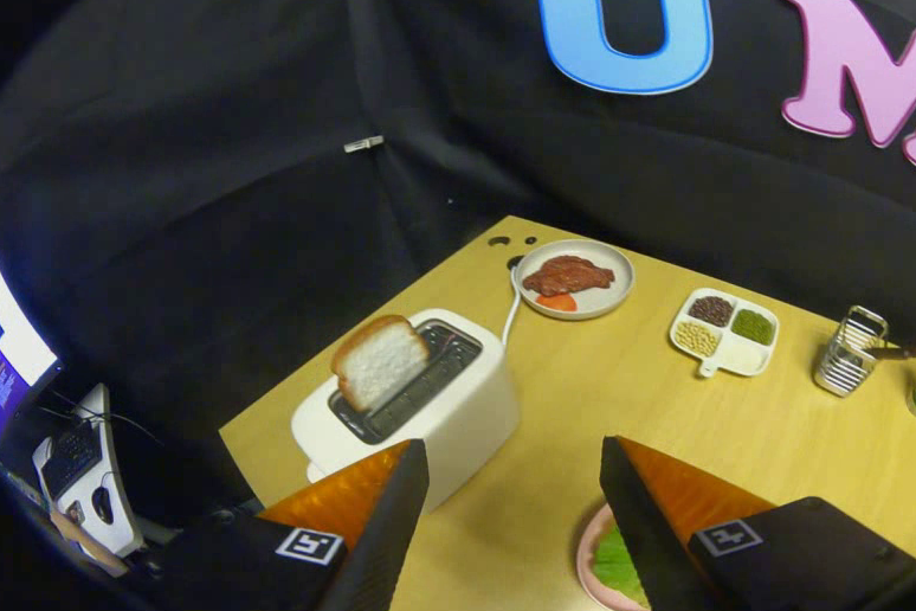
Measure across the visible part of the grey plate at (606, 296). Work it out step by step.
True span ≈ 20.6 cm
Opposite edges: (511, 280), (633, 280)
Span in the image = 633 - 511 = 122 px
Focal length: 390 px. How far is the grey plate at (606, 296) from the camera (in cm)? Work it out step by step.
Distance from the camera = focal length * true span / span in the image = 390 * 20.6 / 122 = 65.9 cm
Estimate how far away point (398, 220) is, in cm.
99.9
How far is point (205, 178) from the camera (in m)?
0.57
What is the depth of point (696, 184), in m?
0.58
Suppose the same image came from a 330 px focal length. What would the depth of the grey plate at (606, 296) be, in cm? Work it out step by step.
Distance from the camera = focal length * true span / span in the image = 330 * 20.6 / 122 = 55.7 cm
